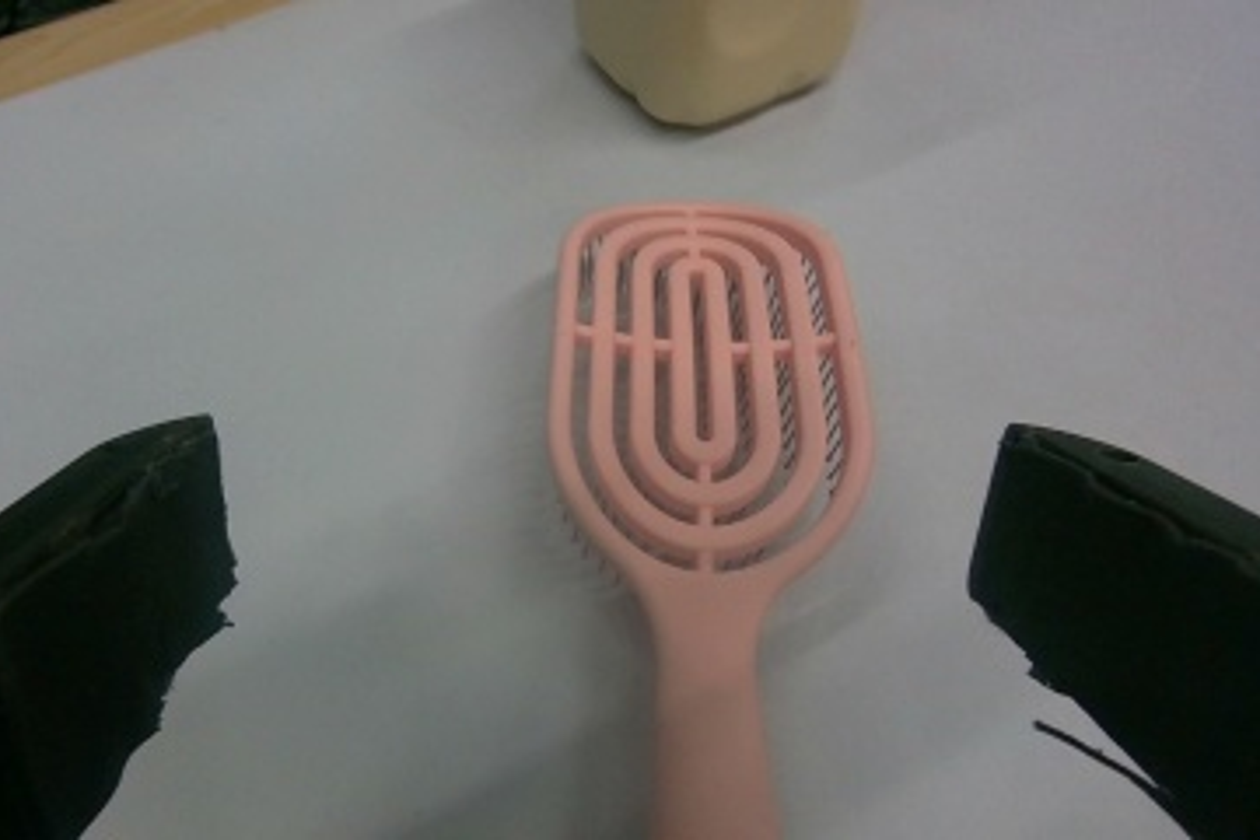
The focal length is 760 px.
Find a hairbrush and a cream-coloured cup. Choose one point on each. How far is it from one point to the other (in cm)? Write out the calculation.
Hairbrush: pixel (705, 435), depth ≈ 17.7 cm
Cream-coloured cup: pixel (715, 54), depth ≈ 24.2 cm
Offset across the image ≈ 12.2 cm
Depth offset = 24.2 - 17.7 = 6.5 cm
Straight-line distance = √(offset across the image² + depth offset²) = √(12.2² + 6.5²) = 13.8 cm
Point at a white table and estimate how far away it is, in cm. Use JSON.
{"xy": [138, 316], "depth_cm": 25.2}
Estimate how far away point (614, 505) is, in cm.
16.9
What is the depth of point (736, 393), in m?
0.18
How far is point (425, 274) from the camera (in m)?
0.25
